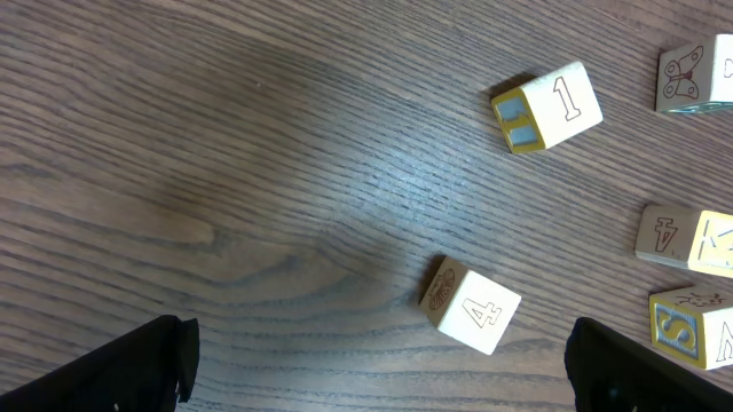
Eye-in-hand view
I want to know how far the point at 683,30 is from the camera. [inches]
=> 7.9
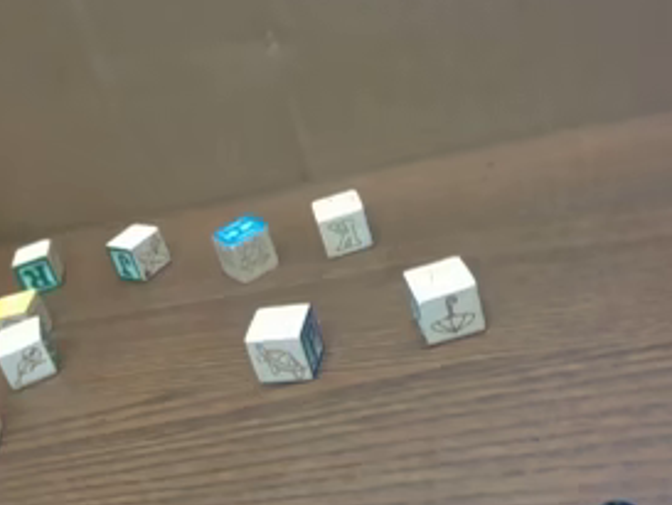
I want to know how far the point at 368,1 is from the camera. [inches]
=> 22.5
